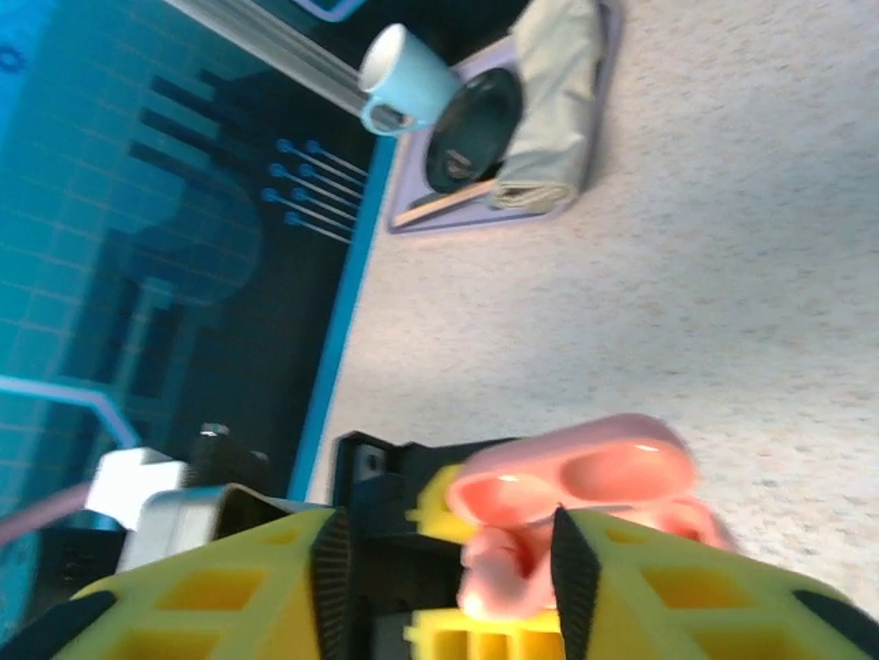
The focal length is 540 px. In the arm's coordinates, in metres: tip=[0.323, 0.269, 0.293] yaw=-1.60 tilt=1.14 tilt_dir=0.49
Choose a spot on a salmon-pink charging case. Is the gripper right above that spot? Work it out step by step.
Salmon-pink charging case: pixel (624, 466)
Going straight down, the gripper lands at: (867, 570)
Gap right in the image ≈ 0.010 m, after correcting for the viewing angle (in raw pixels, the point is left of the landing spot)
Gap up in the image ≈ 0.016 m
Image right, in the arm's axes = (cos(yaw), sin(yaw)) = (cos(-1.60), sin(-1.60)) = (-0.029, -1.000)
Image up, in the arm's axes = (-sin(yaw), cos(yaw)) = (1.000, -0.029)
Move = gap right * image right + gap up * image up = 0.010 * (-0.029, -1.000) + 0.016 * (1.000, -0.029) = (0.016, -0.010) m
Target = tip + move = (0.323, 0.269) + (0.016, -0.010) = (0.339, 0.259) m
Distance to move = sqrt(0.016^2 + (-0.010)^2) = 0.019 m
Lined up (within 0.02 m)? 0.019 < 0.02, so yes
